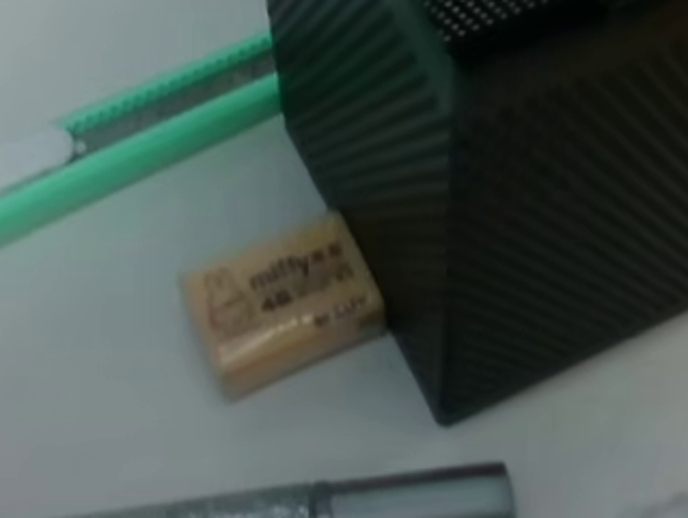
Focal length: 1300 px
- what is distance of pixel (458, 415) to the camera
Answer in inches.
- 9.1 inches
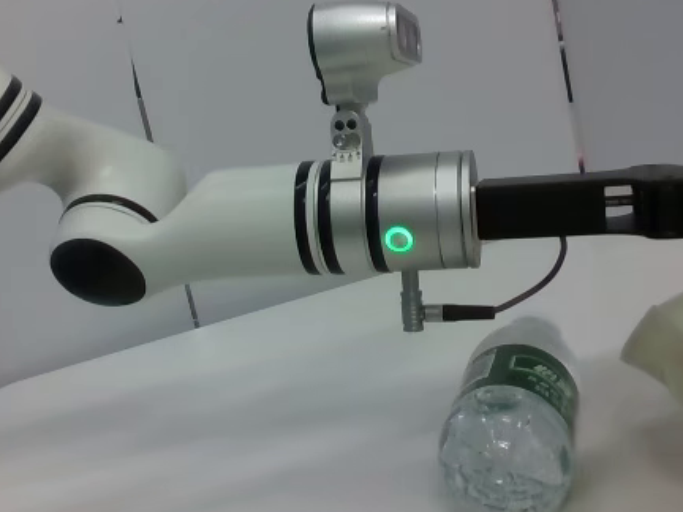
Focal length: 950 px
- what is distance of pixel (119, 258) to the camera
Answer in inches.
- 19.2 inches
